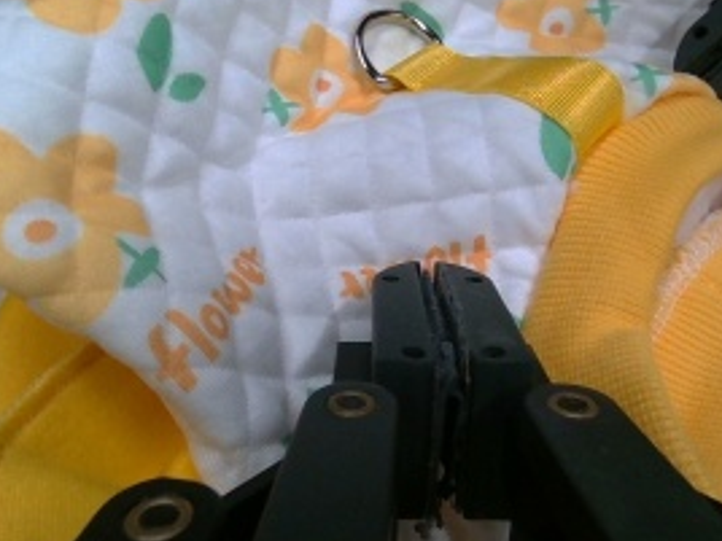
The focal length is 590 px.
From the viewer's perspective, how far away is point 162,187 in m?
0.09

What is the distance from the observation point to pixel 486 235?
0.10 meters

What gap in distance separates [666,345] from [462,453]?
0.143 feet

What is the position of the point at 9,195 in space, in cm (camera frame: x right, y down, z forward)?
(-4.5, -1.0, 7.6)

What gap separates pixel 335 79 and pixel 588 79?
0.05 m

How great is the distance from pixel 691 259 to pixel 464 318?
1.85 inches

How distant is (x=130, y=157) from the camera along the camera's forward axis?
0.294ft

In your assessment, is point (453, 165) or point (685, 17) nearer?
point (453, 165)

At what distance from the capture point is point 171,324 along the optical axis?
0.08m

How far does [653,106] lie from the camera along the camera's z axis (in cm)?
10.3

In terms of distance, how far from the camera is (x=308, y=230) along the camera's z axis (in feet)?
0.32

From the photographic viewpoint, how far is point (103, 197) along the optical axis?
0.08m

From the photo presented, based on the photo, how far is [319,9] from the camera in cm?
12.6

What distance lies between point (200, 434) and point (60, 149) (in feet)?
0.15

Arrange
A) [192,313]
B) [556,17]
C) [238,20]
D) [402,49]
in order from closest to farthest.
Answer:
[192,313] < [238,20] < [402,49] < [556,17]

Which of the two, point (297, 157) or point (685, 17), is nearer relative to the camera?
point (297, 157)

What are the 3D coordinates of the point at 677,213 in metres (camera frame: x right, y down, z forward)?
(0.051, -0.009, 0.092)

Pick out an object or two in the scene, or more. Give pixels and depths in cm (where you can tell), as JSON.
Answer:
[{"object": "yellow ribbed collar", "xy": [680, 297], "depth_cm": 9.7}, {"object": "metal D-ring", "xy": [394, 47]}]
